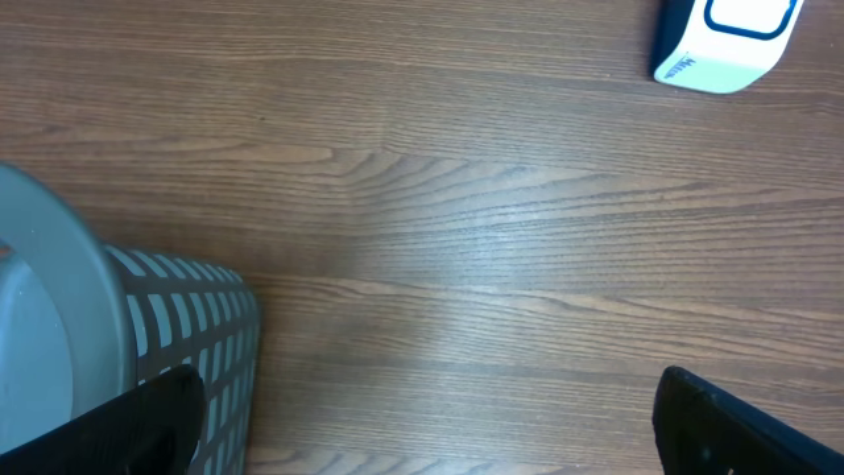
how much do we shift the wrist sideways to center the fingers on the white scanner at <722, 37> Right 25.6 cm.
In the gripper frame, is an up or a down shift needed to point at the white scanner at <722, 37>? Up.
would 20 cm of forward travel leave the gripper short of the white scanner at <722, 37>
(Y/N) Y.
